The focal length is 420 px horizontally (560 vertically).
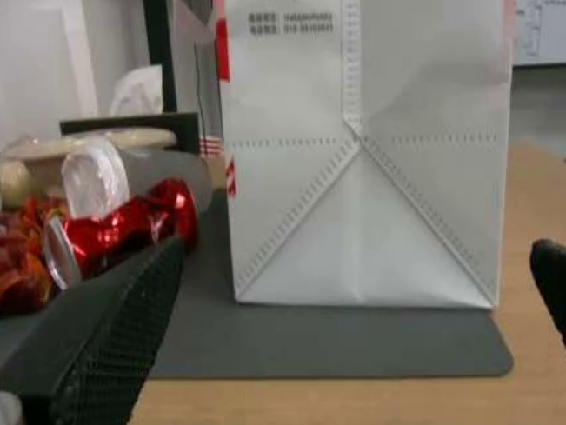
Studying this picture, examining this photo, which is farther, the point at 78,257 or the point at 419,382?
the point at 78,257

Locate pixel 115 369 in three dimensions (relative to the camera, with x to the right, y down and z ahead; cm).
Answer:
(-3.2, 2.2, 8.2)

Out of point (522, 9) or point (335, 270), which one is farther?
point (522, 9)

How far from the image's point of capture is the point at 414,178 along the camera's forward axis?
0.27 metres

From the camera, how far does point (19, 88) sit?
85.4 centimetres

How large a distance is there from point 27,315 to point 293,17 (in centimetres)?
26.4

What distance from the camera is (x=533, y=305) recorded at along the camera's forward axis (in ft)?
0.82

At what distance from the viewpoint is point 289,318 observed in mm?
279

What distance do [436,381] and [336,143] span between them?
13.1 centimetres

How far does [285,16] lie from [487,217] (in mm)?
162

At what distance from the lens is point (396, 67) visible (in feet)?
0.86

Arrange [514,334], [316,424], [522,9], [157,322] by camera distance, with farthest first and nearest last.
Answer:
[522,9], [514,334], [316,424], [157,322]

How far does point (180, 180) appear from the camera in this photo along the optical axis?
16.78 inches

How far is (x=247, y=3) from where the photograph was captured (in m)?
0.28

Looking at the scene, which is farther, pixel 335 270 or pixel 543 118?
pixel 543 118

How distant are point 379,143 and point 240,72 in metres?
0.10

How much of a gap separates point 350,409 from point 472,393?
6.0cm

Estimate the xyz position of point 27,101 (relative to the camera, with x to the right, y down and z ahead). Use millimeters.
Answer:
(-489, -160, 858)

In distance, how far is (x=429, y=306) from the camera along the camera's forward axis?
27.3 cm

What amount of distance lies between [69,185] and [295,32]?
28.2 centimetres

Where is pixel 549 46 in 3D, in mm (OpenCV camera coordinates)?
(1547, -726, 2335)

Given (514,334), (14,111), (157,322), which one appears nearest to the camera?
(157,322)

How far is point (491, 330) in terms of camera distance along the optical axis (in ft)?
0.78
